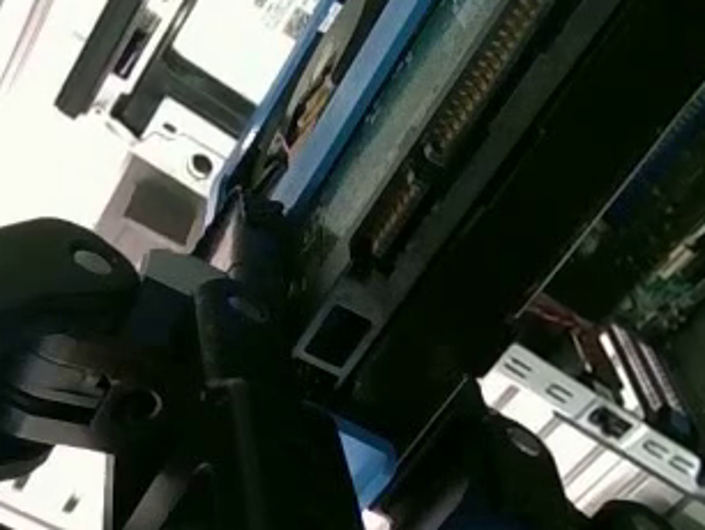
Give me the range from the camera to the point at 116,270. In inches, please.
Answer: about 4.4 inches
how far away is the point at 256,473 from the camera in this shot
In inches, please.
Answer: about 3.3 inches
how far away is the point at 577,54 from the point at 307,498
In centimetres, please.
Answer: about 6.3 centimetres
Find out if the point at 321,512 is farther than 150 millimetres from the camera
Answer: no
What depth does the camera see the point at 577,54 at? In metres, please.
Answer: about 0.114 metres
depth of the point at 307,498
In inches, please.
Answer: about 3.3 inches
